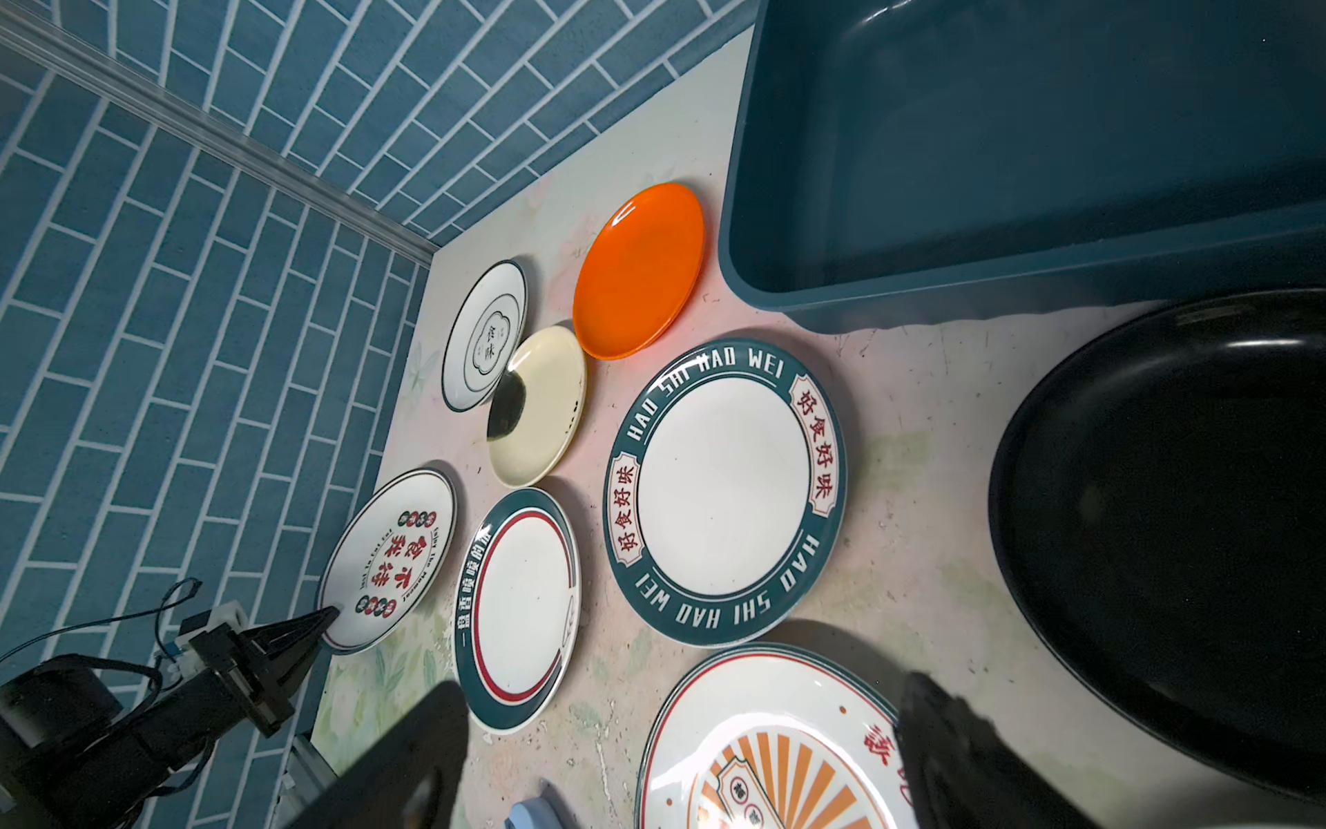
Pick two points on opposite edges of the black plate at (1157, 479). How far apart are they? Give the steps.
Actual span: about 14.3 cm
Opposite edges: (1157, 311), (1157, 736)
Span in pixels = 736 - 311 = 425 px
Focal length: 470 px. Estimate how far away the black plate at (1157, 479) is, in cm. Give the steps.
Distance from the camera = focal length * actual span / span in pixels = 470 * 14.3 / 425 = 15.8 cm
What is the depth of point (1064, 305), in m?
0.194
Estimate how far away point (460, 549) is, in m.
0.505
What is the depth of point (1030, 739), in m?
0.186
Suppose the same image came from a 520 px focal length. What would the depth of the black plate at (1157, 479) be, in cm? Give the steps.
Distance from the camera = focal length * actual span / span in pixels = 520 * 14.3 / 425 = 17.5 cm
